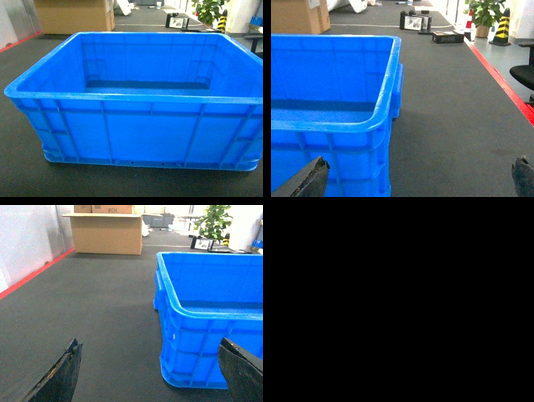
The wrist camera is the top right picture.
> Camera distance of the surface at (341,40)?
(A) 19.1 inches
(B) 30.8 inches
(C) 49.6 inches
(A) 19.1 inches
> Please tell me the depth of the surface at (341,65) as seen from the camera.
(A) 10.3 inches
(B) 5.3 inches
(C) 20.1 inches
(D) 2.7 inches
(C) 20.1 inches
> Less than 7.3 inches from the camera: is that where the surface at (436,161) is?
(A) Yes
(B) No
(B) No
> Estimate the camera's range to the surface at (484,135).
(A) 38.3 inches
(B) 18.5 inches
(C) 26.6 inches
(B) 18.5 inches
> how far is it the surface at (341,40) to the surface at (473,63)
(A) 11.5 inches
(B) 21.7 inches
(B) 21.7 inches
